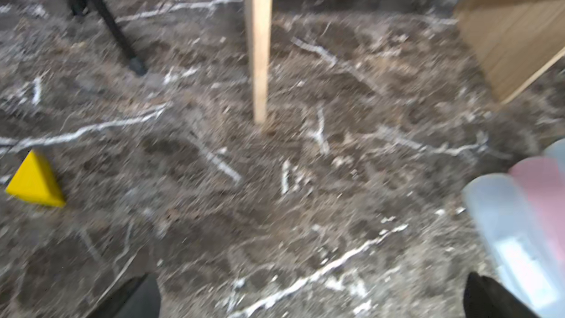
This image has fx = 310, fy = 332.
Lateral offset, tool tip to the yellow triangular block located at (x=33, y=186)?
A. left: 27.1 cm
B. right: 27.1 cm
A
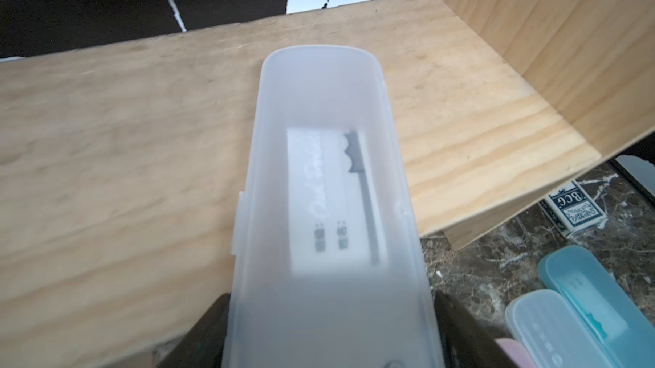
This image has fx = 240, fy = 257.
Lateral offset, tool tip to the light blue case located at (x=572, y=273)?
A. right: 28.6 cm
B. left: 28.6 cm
A
